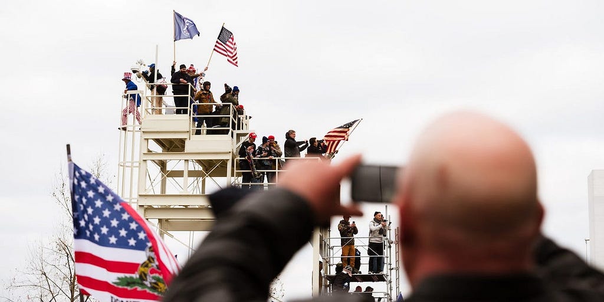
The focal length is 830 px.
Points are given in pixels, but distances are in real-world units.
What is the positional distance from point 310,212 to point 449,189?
0.27 metres

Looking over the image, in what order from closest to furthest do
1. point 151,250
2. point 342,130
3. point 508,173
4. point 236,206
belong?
1. point 508,173
2. point 236,206
3. point 151,250
4. point 342,130

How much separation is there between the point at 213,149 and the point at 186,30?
5763 millimetres

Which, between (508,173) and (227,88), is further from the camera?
(227,88)

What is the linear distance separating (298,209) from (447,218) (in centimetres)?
27

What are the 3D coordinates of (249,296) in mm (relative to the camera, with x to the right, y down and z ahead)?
(-78, 214, 1226)

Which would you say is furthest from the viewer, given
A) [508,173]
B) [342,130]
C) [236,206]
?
[342,130]

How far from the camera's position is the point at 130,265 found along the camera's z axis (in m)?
7.32

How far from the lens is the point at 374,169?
56.4 inches

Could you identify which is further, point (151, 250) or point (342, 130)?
point (342, 130)

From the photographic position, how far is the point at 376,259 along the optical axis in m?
23.7

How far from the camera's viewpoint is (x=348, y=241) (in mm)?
23828

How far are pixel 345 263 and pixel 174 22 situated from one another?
10.3m

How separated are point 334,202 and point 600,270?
0.53 metres

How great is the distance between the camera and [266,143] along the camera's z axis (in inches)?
982

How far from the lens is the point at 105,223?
7523mm

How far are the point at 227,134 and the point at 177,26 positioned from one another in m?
5.26

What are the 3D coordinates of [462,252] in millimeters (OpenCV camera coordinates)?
(216, 137, 1118)

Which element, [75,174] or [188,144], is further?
[188,144]

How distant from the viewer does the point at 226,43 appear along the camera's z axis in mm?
27688

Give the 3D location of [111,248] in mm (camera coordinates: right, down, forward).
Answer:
(-1666, 855, 7293)

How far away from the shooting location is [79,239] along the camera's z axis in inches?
299

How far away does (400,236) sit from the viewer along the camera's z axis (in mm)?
1230
